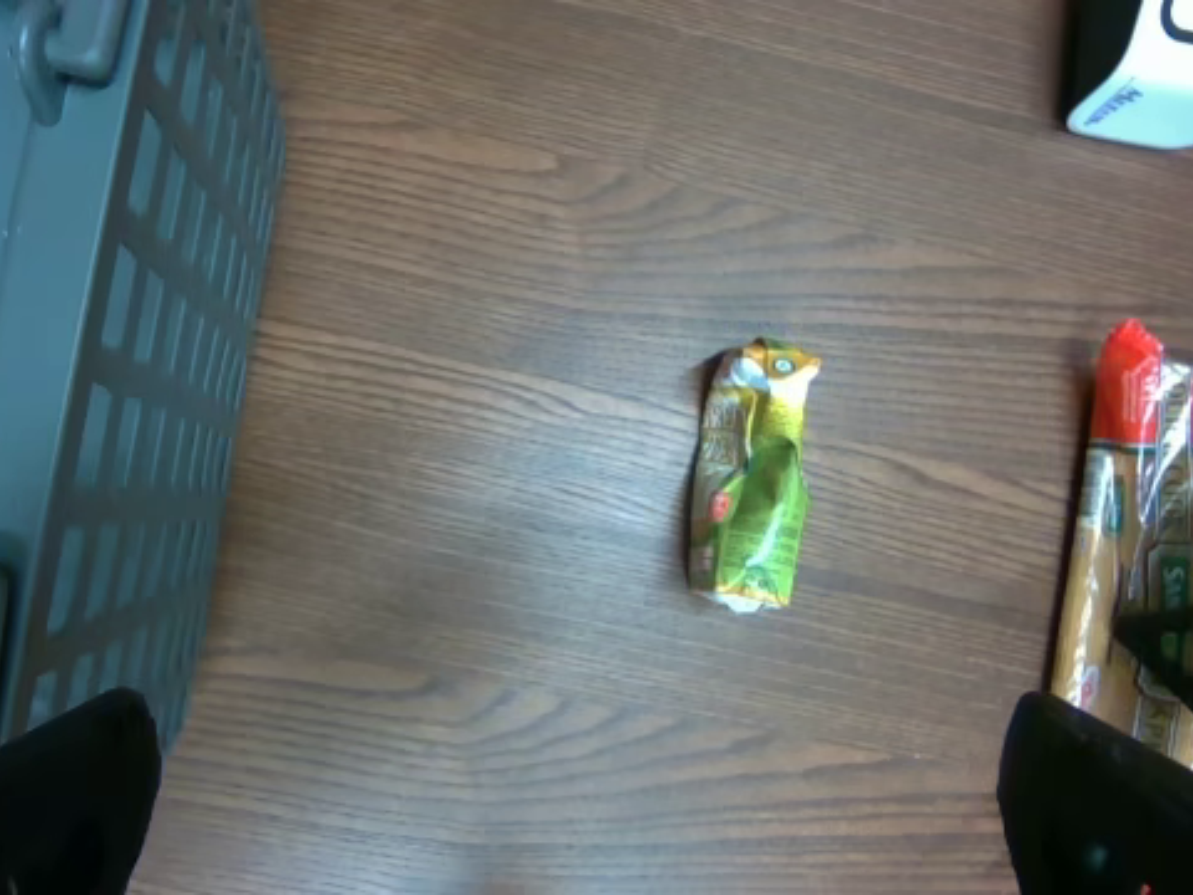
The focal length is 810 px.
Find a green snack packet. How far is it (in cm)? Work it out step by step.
Location: (749, 488)
Opposite edges: (742, 610), (762, 338)
Size in the image = sqrt((762 - 742)^2 + (610 - 338)^2) = 273 px
Real size ≈ 13.7 cm
Distance = focal length * real size / size in the image = 810 * 13.7 / 273 = 40.6 cm
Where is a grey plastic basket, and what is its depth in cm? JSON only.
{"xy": [58, 371], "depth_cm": 17.7}
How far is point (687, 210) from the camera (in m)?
0.446
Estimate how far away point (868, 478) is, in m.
0.446
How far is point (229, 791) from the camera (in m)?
0.399
